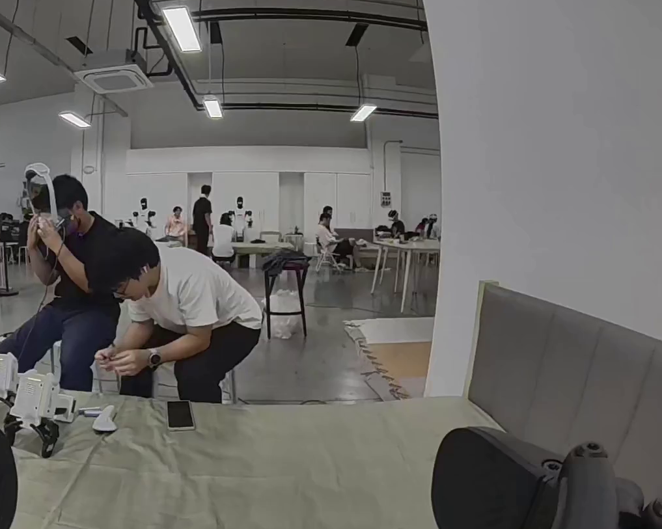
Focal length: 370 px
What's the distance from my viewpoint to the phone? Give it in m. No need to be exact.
The depth is 0.9 m.
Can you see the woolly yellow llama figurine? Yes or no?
no
